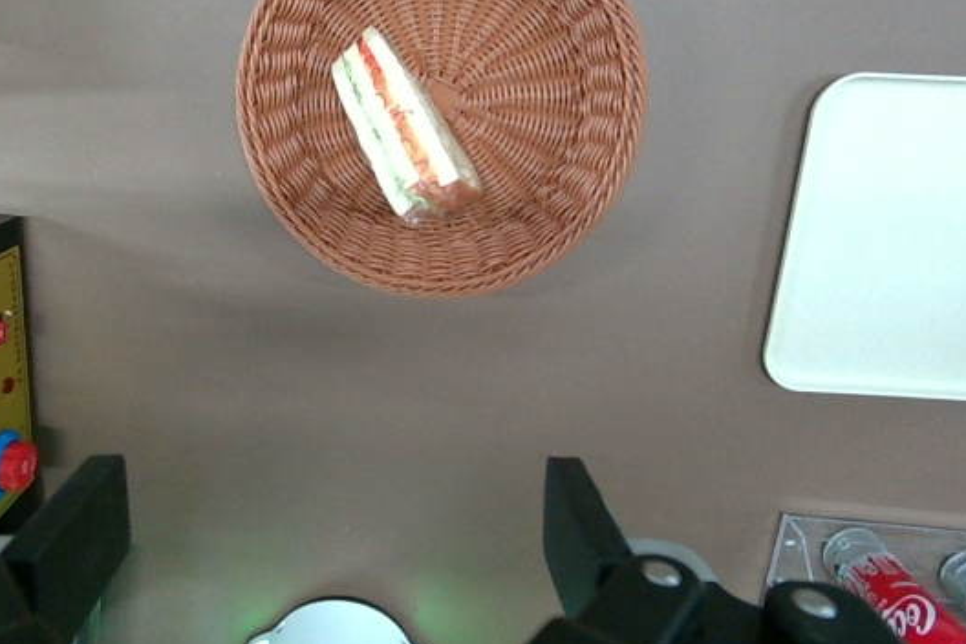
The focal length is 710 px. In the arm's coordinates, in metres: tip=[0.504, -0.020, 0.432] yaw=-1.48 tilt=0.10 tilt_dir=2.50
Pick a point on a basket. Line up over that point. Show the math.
Basket: at (496, 2)
Going straight down, the gripper lands at: (404, 210)
Error right in the picture ~ 0.063 m
Error up in the picture ~ 0.135 m
Picture right, in the arm's axes = (cos(yaw), sin(yaw)) = (cos(-1.48), sin(-1.48)) = (0.091, -0.996)
Picture up, in the arm's axes = (-sin(yaw), cos(yaw)) = (0.996, 0.091)
Move = error right * picture right + error up * picture up = 0.063 * (0.091, -0.996) + 0.135 * (0.996, 0.091) = (0.140, -0.050) m
Goal = tip + move = (0.504, -0.020) + (0.140, -0.050) = (0.644, -0.070) m
Length of the move = sqrt(0.140**2 + (-0.050)**2) = 0.149 m
Lined up before the move (within 0.02 m)? 0.149 >= 0.02, so no
